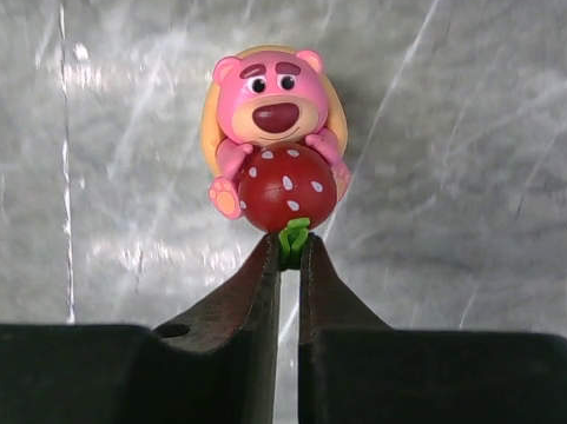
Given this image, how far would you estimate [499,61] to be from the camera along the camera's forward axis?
19.7cm

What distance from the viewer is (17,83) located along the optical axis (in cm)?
22.3

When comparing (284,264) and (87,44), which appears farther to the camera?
(87,44)

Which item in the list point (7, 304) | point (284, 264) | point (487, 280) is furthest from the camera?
point (7, 304)

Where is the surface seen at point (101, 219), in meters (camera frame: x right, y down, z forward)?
(-0.088, 0.004, 0.231)

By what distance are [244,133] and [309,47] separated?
8.1 centimetres

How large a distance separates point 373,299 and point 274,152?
112 mm

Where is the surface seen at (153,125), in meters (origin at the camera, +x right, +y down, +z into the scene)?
(-0.061, -0.041, 0.219)

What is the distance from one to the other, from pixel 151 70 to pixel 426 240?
15.0cm

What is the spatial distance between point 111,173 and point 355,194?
11.7 cm

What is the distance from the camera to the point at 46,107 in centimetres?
22.4

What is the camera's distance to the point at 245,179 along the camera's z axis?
0.469 ft

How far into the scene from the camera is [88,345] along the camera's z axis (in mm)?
35

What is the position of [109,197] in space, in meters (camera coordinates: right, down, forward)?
(-0.084, -0.007, 0.228)

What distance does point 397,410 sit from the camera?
31mm

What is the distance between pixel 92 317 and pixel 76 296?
0.044ft

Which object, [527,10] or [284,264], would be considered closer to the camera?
[284,264]

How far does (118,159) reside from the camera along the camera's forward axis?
0.224 meters

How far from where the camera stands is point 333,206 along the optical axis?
0.145 m

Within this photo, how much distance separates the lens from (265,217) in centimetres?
14.0

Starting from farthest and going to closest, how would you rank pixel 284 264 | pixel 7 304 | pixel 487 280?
pixel 7 304 > pixel 487 280 > pixel 284 264

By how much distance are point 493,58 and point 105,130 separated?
0.181m

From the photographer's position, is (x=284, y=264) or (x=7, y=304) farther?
(x=7, y=304)
